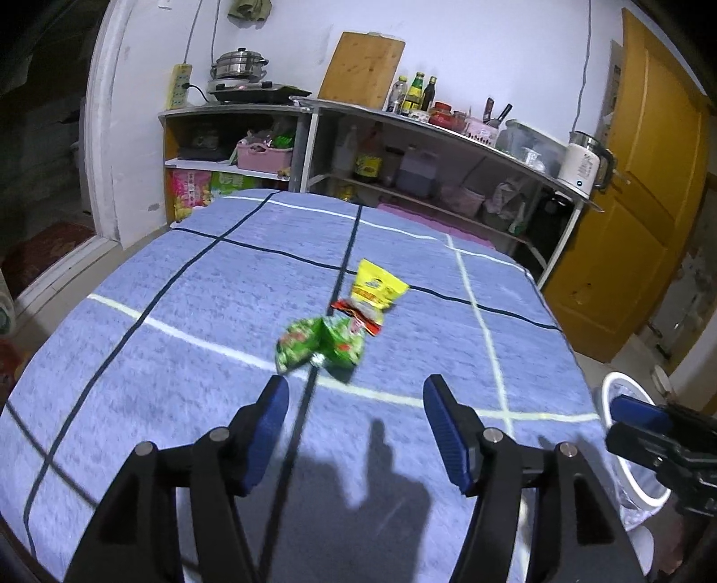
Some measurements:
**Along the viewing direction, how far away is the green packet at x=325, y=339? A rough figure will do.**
The depth of the green packet at x=325, y=339 is 18 cm.

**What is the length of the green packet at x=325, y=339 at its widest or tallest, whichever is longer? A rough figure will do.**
End to end, the green packet at x=325, y=339 spans about 7 cm.

